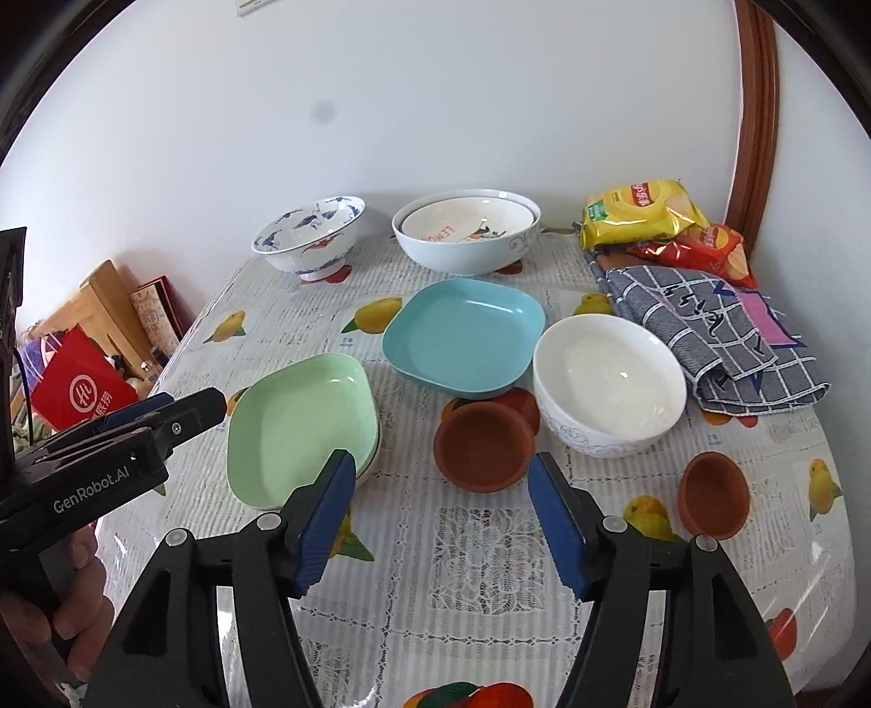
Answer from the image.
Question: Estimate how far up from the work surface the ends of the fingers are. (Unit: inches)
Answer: 4.7 inches

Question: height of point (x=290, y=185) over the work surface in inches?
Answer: 4.7 inches

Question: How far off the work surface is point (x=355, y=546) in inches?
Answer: 0.0 inches

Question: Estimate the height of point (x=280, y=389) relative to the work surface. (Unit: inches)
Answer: 0.7 inches

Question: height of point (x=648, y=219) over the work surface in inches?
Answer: 3.1 inches

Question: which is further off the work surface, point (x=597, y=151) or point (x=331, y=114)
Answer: point (x=331, y=114)

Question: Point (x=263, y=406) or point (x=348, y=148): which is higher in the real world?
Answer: point (x=348, y=148)

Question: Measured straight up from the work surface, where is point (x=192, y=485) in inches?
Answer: 0.0 inches

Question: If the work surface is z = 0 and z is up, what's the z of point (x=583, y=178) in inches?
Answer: 3.3 inches

